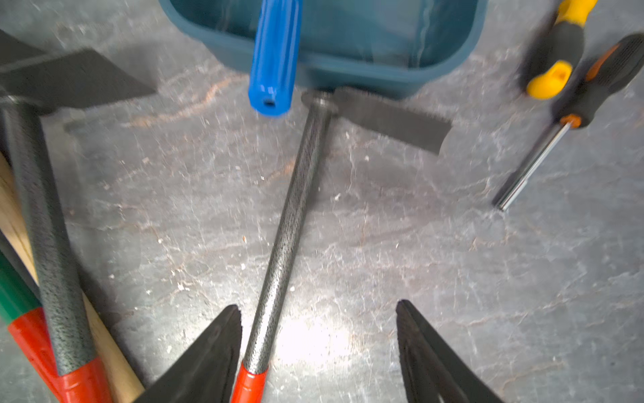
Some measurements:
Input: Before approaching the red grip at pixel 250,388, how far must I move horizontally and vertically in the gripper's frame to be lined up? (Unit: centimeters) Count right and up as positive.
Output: [-5.8, -13.4]
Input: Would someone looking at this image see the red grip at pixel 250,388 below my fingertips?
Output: yes
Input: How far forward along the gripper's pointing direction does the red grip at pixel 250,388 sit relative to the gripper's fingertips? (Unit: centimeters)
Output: 4.1
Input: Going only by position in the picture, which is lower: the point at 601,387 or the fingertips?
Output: the point at 601,387
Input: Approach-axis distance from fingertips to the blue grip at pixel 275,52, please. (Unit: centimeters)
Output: 8.8
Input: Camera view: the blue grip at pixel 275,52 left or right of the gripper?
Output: left
